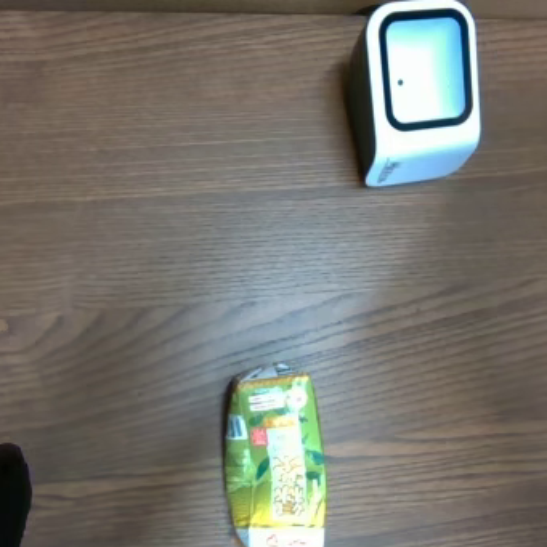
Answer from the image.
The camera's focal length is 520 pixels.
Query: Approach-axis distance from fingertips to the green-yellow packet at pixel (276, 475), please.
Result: 8.0 in
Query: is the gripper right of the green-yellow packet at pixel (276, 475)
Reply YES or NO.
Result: YES
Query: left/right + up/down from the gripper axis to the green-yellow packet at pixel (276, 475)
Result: left 0.5 in and down 8.2 in
